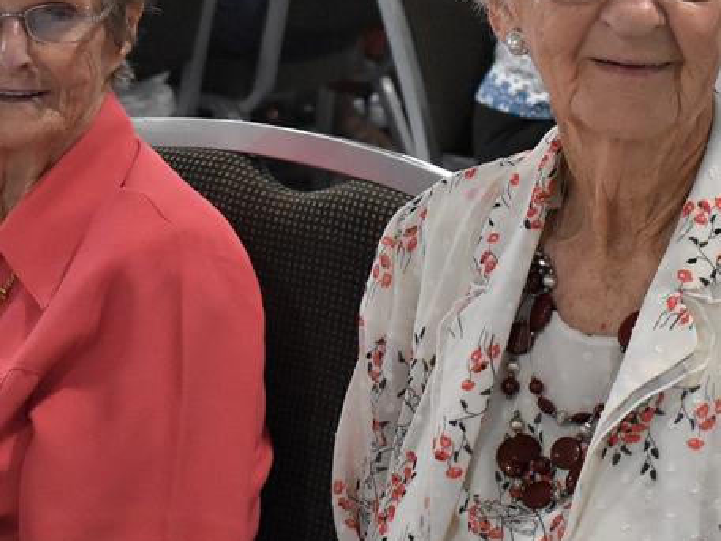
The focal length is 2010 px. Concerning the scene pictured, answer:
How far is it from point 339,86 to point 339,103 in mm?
127

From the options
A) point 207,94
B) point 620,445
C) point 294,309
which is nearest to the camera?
point 620,445

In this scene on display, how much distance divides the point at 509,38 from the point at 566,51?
105 mm

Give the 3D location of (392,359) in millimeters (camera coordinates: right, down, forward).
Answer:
(25, 70, 1589)

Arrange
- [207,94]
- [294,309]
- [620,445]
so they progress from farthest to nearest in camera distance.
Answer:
[207,94] → [294,309] → [620,445]

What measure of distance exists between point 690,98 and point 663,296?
0.59 feet

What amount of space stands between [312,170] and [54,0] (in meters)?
0.29

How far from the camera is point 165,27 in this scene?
12.3ft

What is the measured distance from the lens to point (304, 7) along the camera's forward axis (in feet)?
13.2

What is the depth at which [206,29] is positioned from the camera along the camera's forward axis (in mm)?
3828

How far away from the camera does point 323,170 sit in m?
1.79

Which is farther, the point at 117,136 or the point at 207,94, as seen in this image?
the point at 207,94

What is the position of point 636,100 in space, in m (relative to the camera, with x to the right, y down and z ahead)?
(0.21, -0.13, 1.52)

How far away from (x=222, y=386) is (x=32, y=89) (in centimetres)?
35

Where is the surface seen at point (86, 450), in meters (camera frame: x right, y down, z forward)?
(-0.22, 0.14, 1.63)

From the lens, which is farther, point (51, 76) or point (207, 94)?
point (207, 94)

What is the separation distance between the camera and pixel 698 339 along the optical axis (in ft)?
4.62

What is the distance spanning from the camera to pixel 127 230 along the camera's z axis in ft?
5.52

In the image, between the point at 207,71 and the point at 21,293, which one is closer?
the point at 21,293

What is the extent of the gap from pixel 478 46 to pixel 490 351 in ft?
5.94

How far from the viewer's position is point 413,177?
1700mm

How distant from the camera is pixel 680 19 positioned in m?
1.53

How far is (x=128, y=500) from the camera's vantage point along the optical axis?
1.63 meters
